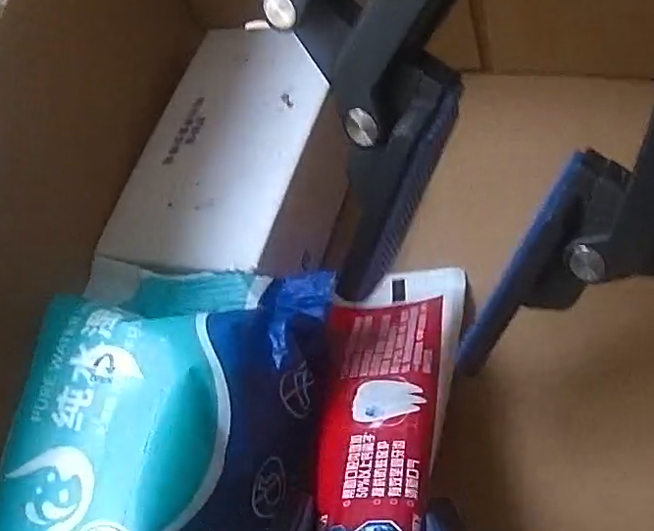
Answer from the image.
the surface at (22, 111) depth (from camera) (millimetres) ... 198
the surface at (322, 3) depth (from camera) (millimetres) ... 140
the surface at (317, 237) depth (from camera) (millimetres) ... 224
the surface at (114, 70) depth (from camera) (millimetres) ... 232
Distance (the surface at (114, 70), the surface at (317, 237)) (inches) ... 3
